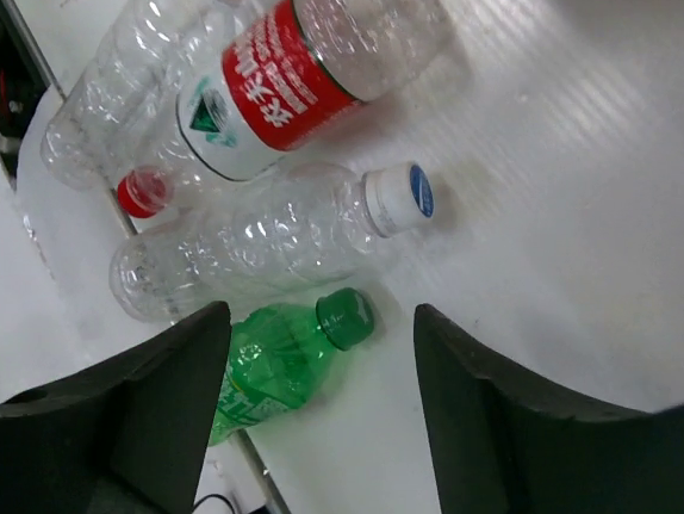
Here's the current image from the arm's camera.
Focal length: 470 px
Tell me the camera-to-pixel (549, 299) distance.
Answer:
roughly 21.4 centimeters
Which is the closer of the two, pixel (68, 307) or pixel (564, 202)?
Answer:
pixel (564, 202)
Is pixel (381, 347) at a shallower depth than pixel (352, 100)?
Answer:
no
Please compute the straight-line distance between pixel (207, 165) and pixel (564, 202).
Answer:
roughly 17.8 centimeters
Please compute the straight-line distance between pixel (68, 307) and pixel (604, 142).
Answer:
roughly 48.1 centimeters
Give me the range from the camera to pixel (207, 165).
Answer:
roughly 25.0 centimeters
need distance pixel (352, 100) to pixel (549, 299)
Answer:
roughly 12.9 centimeters
